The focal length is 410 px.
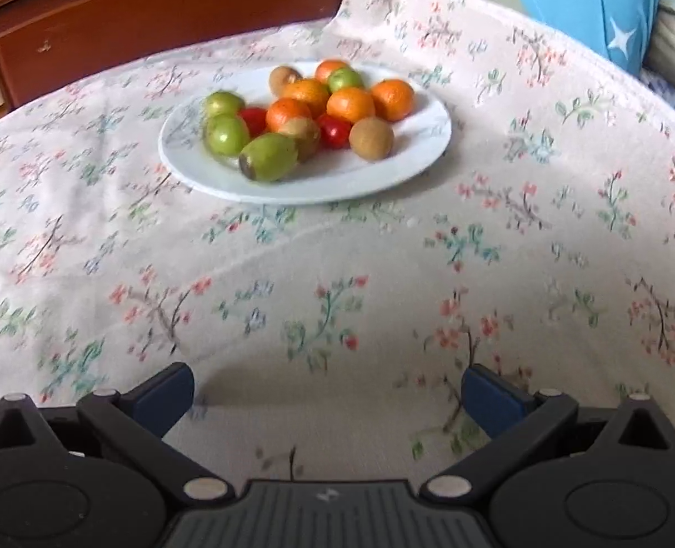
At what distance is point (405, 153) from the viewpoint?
0.808ft

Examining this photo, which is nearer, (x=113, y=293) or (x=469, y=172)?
(x=113, y=293)

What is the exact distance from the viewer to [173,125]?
10.68 inches

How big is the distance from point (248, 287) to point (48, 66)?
0.382 m

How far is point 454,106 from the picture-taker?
1.033 feet

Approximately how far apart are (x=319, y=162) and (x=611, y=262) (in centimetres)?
18.6

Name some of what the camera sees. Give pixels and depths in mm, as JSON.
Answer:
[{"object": "white plate", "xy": [388, 169], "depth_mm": 234}, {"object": "fruits", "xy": [301, 109], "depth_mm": 257}]

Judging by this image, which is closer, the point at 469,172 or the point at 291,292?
the point at 291,292

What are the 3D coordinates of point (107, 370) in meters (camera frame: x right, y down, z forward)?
(-0.102, 0.043, 0.160)

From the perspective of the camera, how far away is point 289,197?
8.33 inches

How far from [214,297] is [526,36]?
279 millimetres

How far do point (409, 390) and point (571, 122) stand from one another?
8.62 inches

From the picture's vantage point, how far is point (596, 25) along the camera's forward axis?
197mm

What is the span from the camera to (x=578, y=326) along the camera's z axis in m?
0.172

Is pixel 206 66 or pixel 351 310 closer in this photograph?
pixel 351 310

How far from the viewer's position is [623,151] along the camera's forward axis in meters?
0.220

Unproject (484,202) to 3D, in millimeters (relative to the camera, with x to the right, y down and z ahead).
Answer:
(87, -42, 232)

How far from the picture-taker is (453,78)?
0.334 meters
